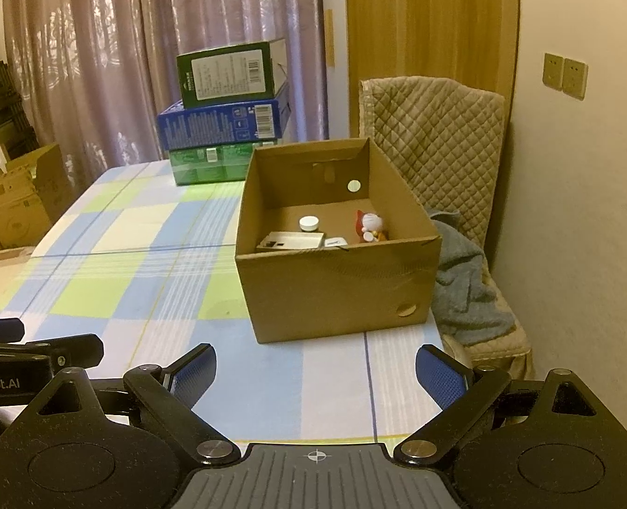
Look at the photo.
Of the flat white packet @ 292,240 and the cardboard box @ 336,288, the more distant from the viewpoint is the flat white packet.
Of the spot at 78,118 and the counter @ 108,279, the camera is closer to the counter @ 108,279.
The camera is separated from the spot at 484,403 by 7.0 cm.
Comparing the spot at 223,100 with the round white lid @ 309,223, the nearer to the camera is the round white lid @ 309,223.
